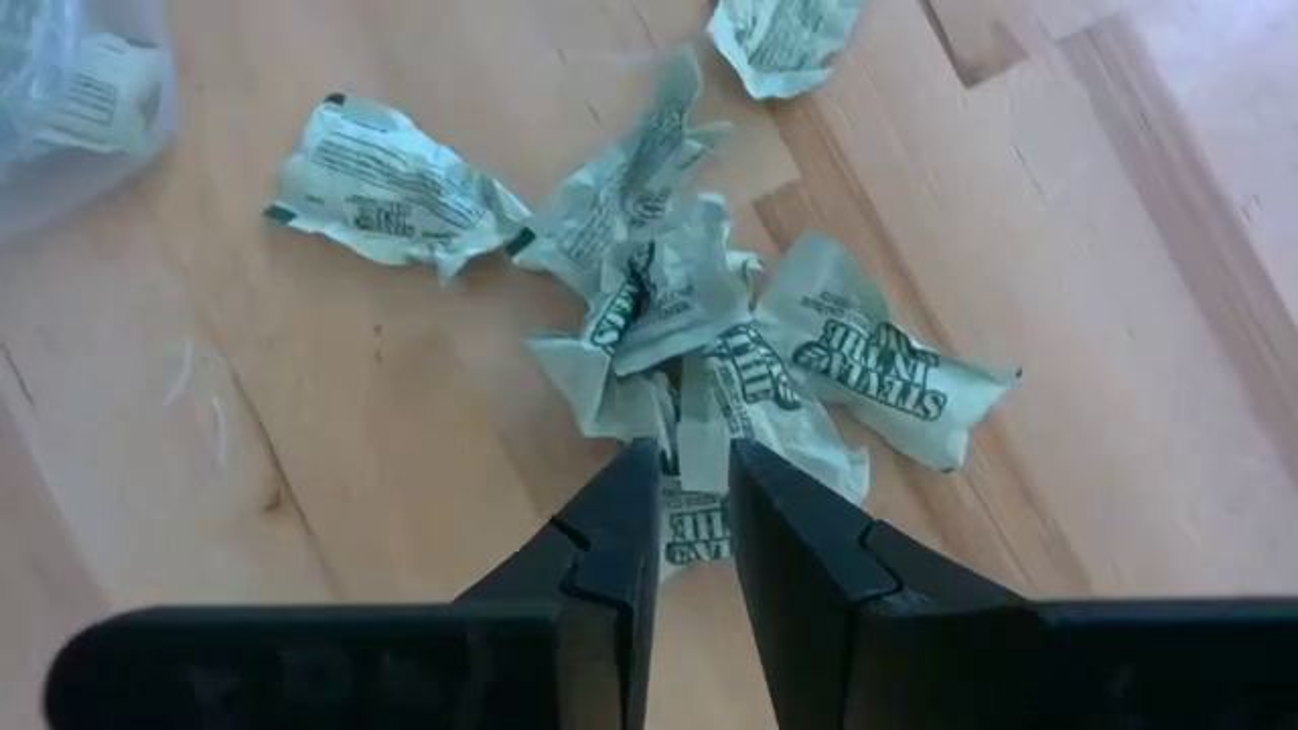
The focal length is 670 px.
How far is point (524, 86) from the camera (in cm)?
14.8
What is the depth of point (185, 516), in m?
0.14
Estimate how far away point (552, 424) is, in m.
0.14
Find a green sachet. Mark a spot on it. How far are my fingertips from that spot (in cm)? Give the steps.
Where the fingertips would meet: at (709, 474), depth ≈ 10.9 cm
Green sachet: at (917, 394), depth ≈ 13.9 cm
Forward = object depth - fingertip depth = 13.9 - 10.9 = 3.0 cm
Right of the fingertips ≈ 4.7 cm
Down from the fingertips ≈ -1.2 cm
Distance = √(forward² + right² + down²) = √(3.0² + 4.7² + (-1.2)²) = 5.7 cm
